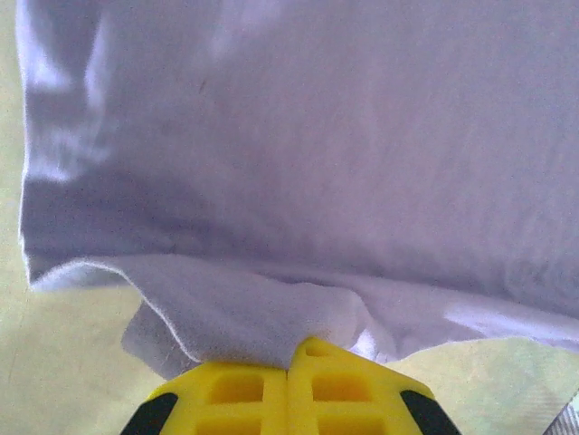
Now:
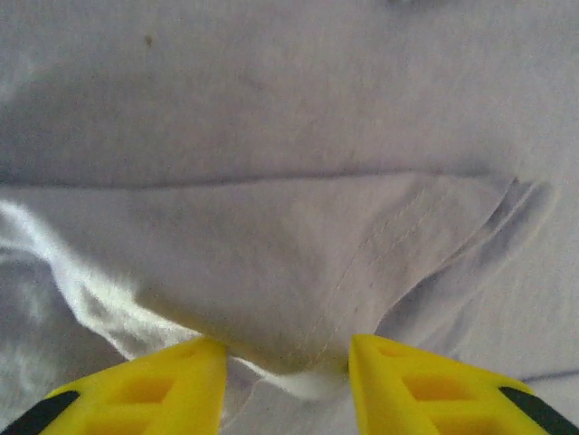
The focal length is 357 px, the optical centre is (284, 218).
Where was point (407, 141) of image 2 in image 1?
out of view
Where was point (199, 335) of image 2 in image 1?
moved
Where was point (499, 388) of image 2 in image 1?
on the gripper
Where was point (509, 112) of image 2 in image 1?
out of view
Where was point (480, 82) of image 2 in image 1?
out of view
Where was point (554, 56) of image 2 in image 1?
out of view
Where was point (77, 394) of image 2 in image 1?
on the gripper
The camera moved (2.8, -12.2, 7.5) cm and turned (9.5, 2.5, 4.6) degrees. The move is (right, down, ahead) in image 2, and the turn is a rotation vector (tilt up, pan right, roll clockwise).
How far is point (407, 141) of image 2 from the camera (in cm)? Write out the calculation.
In image 1: out of view, so can't triangulate
Depth by eye: about 12.5 cm
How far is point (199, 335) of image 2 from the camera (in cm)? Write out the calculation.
In image 1: it moved, so can't triangulate
Depth by eye: about 8.5 cm
